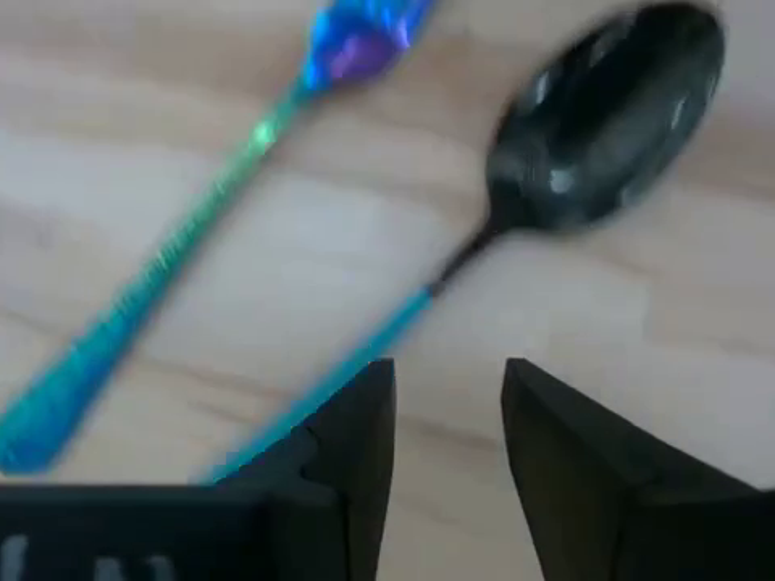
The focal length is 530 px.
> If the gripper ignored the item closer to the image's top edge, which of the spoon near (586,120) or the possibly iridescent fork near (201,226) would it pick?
The possibly iridescent fork
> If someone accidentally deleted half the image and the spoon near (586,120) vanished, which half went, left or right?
Right
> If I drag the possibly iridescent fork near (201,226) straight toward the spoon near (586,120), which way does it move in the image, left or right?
Right
